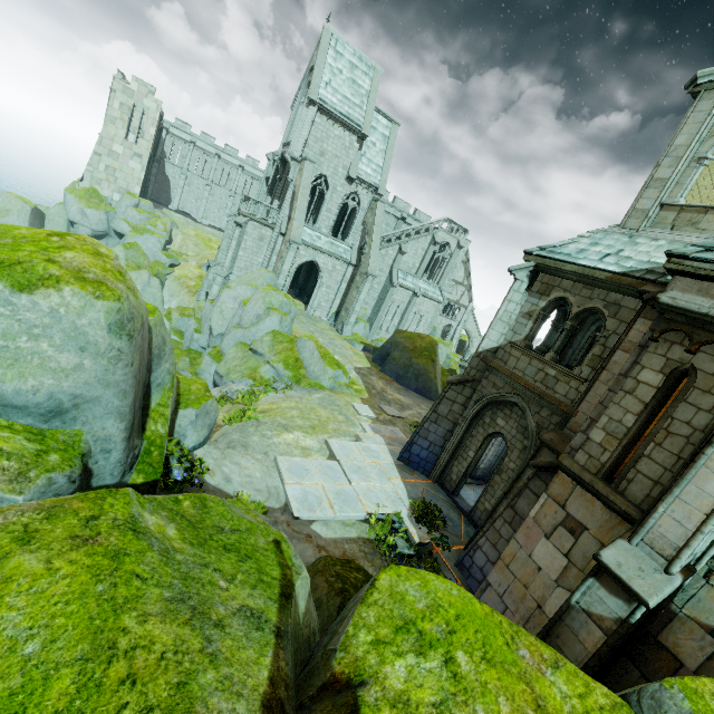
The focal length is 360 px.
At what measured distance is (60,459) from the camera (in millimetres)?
3598

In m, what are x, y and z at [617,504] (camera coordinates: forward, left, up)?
(6.34, -4.62, -2.62)

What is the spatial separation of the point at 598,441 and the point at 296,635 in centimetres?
663

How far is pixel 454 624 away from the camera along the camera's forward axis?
276cm

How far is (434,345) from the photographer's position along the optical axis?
2656 cm

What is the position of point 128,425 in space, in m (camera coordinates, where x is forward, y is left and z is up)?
(4.54, 2.90, -0.87)

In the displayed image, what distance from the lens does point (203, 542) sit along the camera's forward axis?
109 inches

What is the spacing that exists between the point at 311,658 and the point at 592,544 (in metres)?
6.18

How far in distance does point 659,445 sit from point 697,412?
79 cm

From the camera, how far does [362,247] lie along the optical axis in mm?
35906

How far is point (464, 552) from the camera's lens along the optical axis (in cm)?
927

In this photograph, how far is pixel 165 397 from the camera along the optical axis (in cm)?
631

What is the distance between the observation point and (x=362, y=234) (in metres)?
32.7

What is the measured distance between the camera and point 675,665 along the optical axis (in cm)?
540

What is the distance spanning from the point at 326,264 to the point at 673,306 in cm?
2818

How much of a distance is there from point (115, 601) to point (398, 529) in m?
9.21

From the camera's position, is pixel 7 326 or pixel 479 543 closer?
pixel 7 326

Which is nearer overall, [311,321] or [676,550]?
[676,550]

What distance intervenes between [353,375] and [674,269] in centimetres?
1701

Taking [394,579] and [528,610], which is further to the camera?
[528,610]

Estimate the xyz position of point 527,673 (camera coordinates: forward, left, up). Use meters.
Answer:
(2.61, -1.24, -2.31)

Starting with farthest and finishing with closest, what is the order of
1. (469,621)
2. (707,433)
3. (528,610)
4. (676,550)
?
(528,610)
(707,433)
(676,550)
(469,621)

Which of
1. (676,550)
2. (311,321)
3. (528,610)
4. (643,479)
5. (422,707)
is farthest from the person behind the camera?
(311,321)
